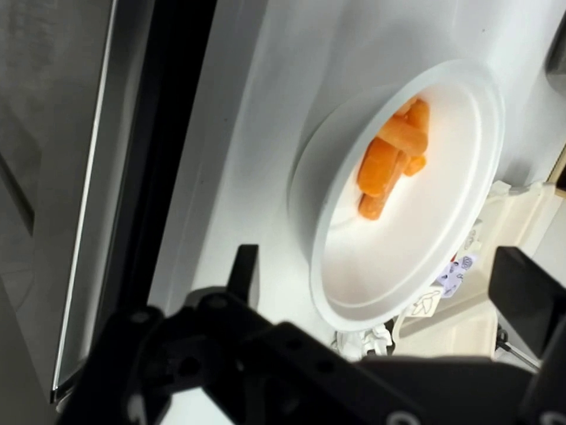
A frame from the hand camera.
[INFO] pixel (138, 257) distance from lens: 244 mm
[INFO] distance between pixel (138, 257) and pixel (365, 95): 153 mm
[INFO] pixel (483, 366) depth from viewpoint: 93 mm
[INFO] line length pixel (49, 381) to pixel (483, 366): 269 mm
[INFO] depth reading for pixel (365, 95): 229 mm
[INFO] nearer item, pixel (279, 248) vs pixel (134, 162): pixel (134, 162)
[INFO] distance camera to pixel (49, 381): 271 mm
